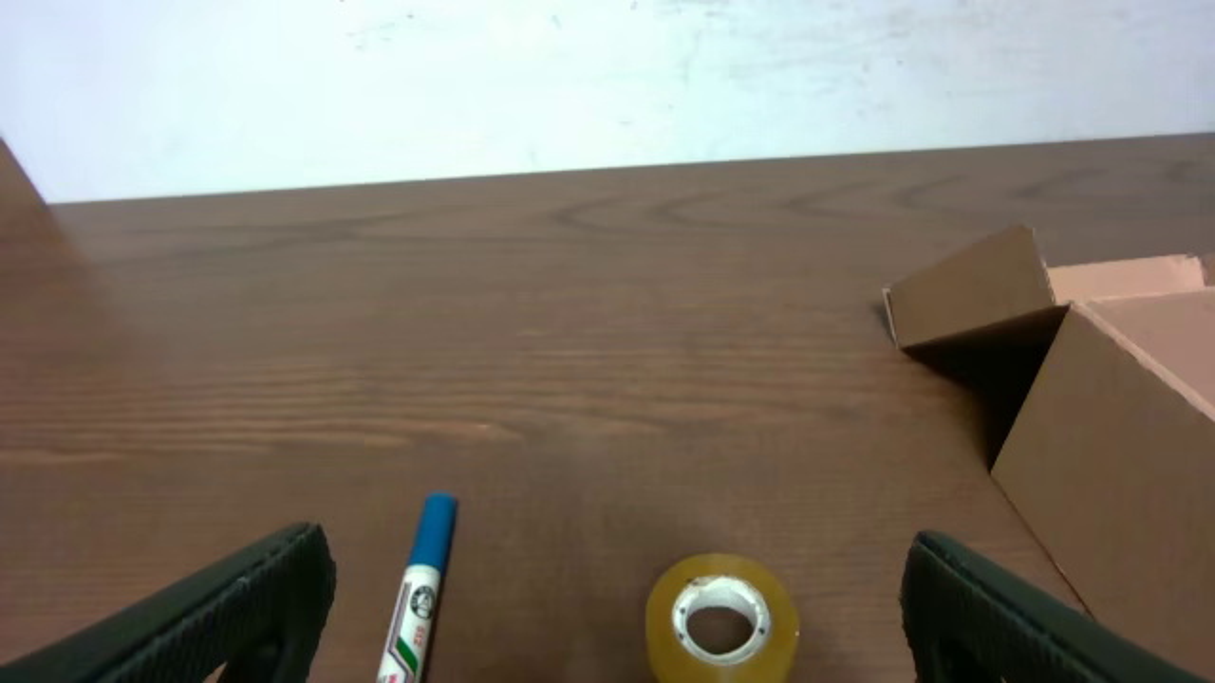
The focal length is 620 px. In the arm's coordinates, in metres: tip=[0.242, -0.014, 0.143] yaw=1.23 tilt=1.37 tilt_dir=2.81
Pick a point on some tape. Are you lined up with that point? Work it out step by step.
Tape: pixel (710, 579)
Where the gripper would land if lowered straight down: below the image
Gap right in the image ~ 0.032 m
Gap up in the image ~ 0.078 m
Image right, in the arm's axes = (cos(yaw), sin(yaw)) = (cos(1.23), sin(1.23)) = (0.334, 0.942)
Image up, in the arm's axes = (-sin(yaw), cos(yaw)) = (-0.942, 0.334)
Move = gap right * image right + gap up * image up = 0.032 * (0.334, 0.942) + 0.078 * (-0.942, 0.334) = (-0.063, 0.056) m
Goal = tip + move = (0.242, -0.014) + (-0.063, 0.056) = (0.179, 0.042) m
Length of the move = sqrt((-0.063)**2 + 0.056**2) = 0.084 m
Lined up (within 0.02 m)? 0.084 >= 0.02, so no
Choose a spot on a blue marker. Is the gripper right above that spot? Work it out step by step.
Blue marker: pixel (403, 634)
Where the gripper would land if lowered straight down: below the image
Gap right in the image ~ -0.085 m
Gap up in the image ~ 0.061 m
Image right, in the arm's axes = (cos(yaw), sin(yaw)) = (cos(1.23), sin(1.23)) = (0.334, 0.942)
Image up, in the arm's axes = (-sin(yaw), cos(yaw)) = (-0.942, 0.334)
Move = gap right * image right + gap up * image up = -0.085 * (0.334, 0.942) + 0.061 * (-0.942, 0.334) = (-0.086, -0.060) m
Goal = tip + move = (0.242, -0.014) + (-0.086, -0.060) = (0.156, -0.074) m
Length of the move = sqrt((-0.086)**2 + (-0.060)**2) = 0.105 m
Lined up (within 0.02 m)? 0.105 >= 0.02, so no
